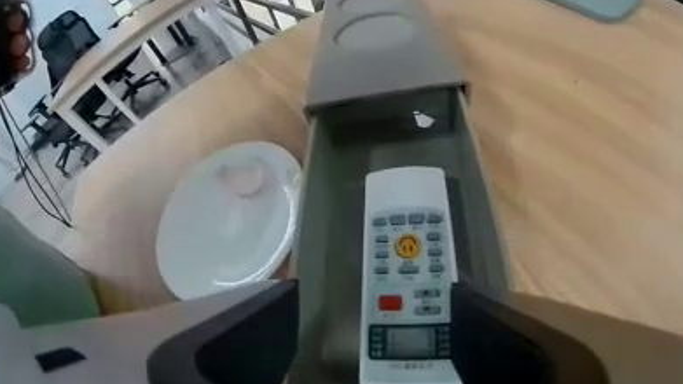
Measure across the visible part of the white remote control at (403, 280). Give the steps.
Actual span ≈ 4.9 cm
Edge pixels: (362, 280), (455, 280)
Apparent span = 455 - 362 = 93 px
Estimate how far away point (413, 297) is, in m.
0.126
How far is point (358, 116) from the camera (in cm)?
19.6
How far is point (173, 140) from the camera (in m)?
0.303
